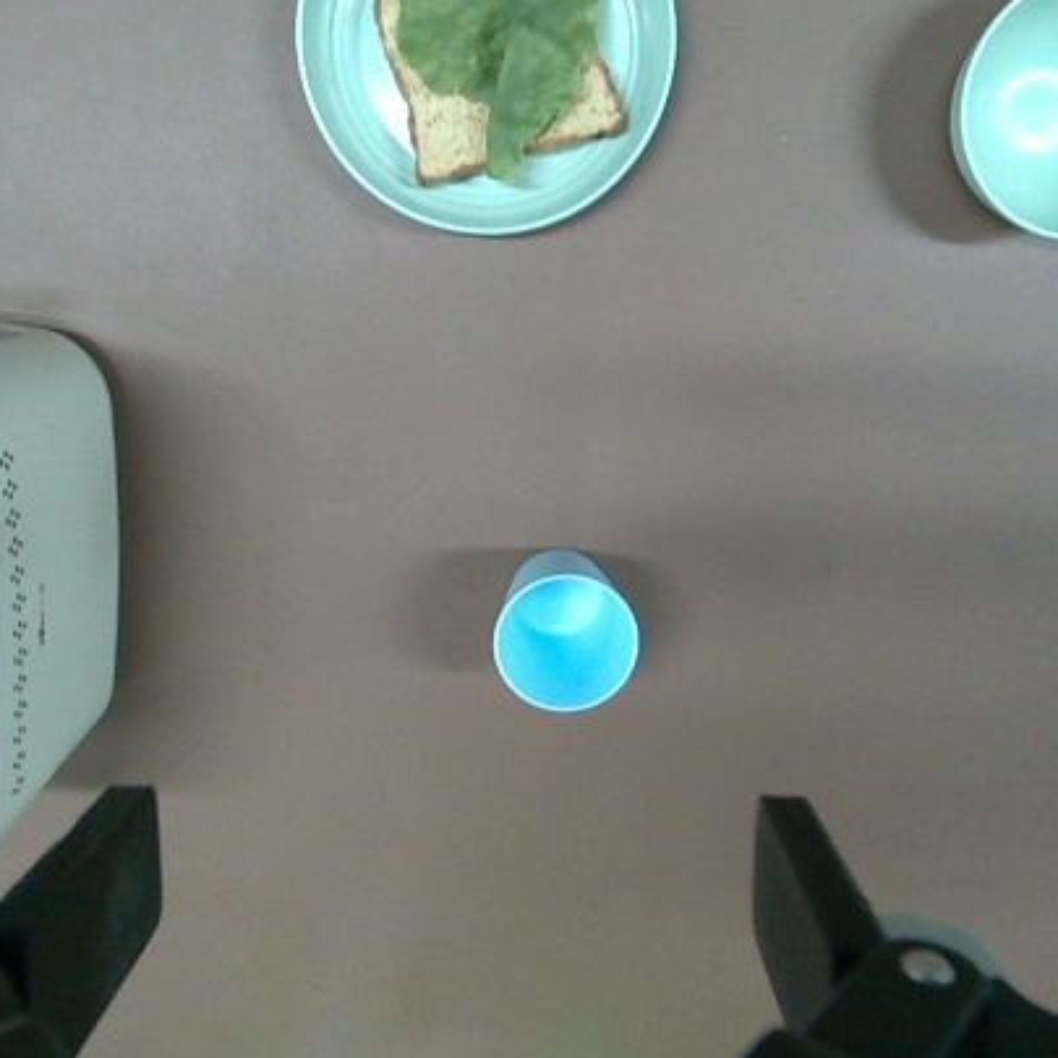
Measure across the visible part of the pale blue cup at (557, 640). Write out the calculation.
Actual size ~ 8.4 cm
Edge pixels: (510, 688), (612, 586)
Apparent size = sqrt((612 - 510)**2 + (688 - 586)**2) = 144 px
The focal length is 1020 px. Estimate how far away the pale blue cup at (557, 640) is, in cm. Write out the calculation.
Depth = focal length * actual size / apparent size = 1020 * 8.4 / 144 = 59.5 cm
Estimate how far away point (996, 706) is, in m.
0.642
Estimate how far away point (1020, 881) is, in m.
0.669
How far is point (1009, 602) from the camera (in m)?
0.628
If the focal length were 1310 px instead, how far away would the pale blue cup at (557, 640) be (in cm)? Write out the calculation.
Depth = focal length * actual size / apparent size = 1310 * 8.4 / 144 = 76.4 cm
